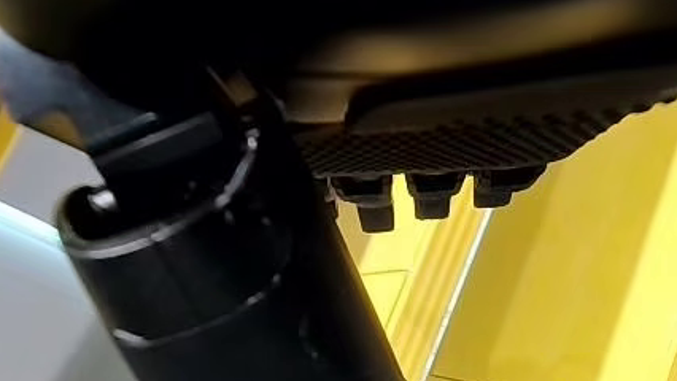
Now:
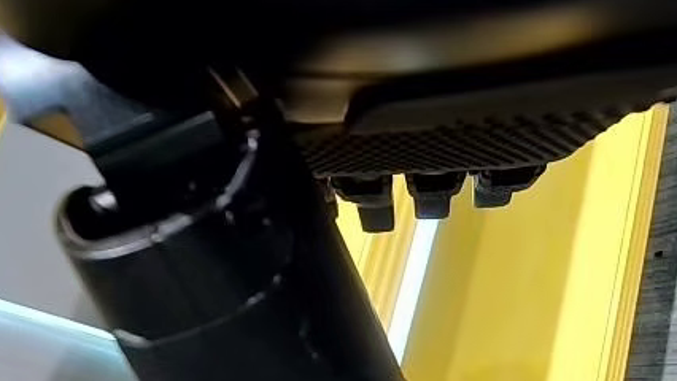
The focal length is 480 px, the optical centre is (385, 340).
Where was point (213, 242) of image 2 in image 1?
on the gripper
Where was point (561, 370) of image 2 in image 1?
[618, 367]
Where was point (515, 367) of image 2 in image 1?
[566, 358]
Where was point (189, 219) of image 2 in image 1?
on the gripper
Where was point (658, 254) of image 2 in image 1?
out of view
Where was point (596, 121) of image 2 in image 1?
on the gripper
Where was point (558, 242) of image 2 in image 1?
[630, 230]
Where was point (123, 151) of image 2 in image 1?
on the gripper
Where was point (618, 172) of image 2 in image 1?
out of view
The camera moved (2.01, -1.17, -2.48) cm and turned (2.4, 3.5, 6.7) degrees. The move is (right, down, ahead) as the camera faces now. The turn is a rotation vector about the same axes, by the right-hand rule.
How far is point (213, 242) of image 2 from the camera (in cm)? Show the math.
Match in image 1: it moves with the camera, so can't triangulate
Depth ≈ 5.0 cm
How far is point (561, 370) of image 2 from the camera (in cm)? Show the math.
Match in image 1: (618, 367)
Lens distortion: small
With the camera's turn undone = (618, 367) rotated by (-2.4, -3.5, -6.7) degrees = (586, 361)
Parallax in x = 586 - 561 = 25 px
Pixels from centre = 586 - 385 = 201 px
Depth = (focal length · move right - pixels from centre · move ahead) / parallax = (480 · 2.01 - 201 · (-2.48)) / 25 = (964.8 - (-498.48)) / 25 = 1463.28 / 25 = 58.5 cm
